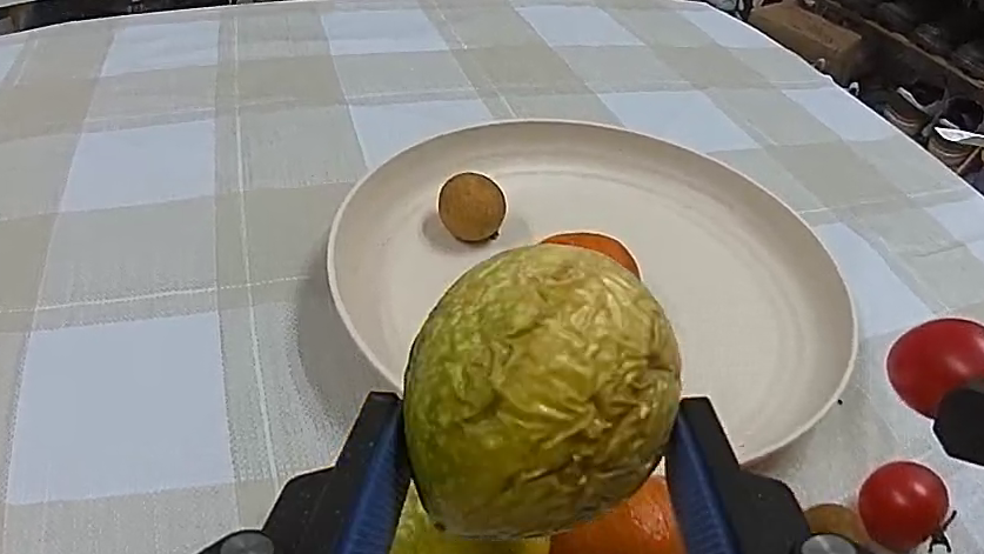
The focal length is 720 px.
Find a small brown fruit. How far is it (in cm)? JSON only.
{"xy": [468, 201], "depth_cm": 33.9}
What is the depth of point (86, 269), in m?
0.298
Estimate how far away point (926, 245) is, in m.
0.425
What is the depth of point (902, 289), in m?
0.380
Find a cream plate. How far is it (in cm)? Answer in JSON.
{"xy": [748, 286], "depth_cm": 33.9}
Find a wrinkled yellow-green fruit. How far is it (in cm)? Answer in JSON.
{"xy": [546, 360], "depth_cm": 10.9}
